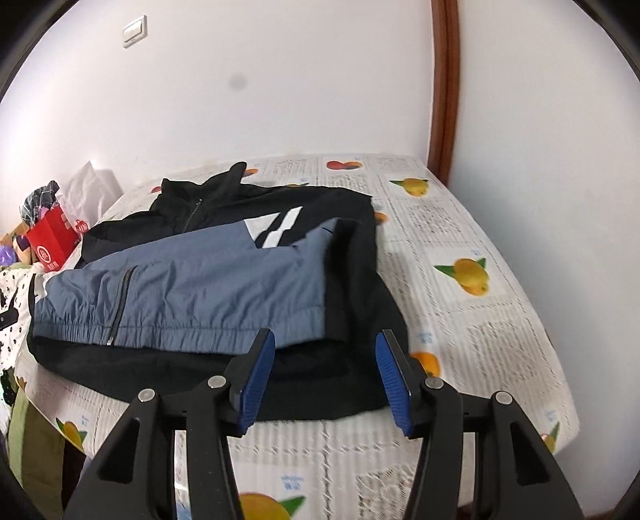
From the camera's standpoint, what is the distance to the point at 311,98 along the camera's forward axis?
0.495m

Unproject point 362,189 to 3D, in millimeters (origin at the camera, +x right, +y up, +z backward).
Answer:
(67, 145, -430)

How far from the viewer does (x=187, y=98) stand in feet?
1.498

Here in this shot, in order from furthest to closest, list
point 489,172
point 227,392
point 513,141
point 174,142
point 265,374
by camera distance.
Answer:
point 174,142, point 489,172, point 513,141, point 265,374, point 227,392

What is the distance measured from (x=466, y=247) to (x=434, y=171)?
0.366 metres

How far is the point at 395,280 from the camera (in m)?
0.272

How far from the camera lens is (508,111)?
0.278 metres

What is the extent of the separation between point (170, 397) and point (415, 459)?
0.178m

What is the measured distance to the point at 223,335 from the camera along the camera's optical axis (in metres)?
0.195

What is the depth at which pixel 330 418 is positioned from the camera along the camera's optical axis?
168mm

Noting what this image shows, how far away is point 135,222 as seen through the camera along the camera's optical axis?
406 mm

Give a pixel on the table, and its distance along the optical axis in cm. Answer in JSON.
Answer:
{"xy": [460, 280], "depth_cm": 26.6}

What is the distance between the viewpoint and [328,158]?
553 millimetres

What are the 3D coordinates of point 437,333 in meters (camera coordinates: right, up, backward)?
(0.109, -0.062, -0.220)

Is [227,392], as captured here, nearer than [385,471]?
Yes

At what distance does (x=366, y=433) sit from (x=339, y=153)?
1.944 feet

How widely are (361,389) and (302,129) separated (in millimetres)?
588

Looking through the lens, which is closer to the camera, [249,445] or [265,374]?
[265,374]
